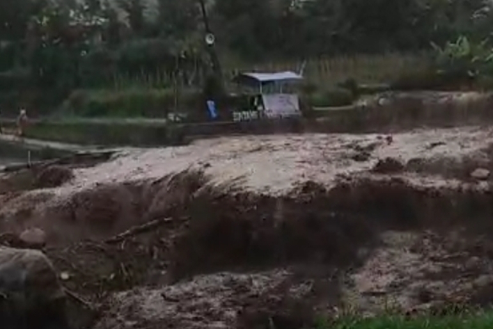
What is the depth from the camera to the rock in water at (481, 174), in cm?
1764.1
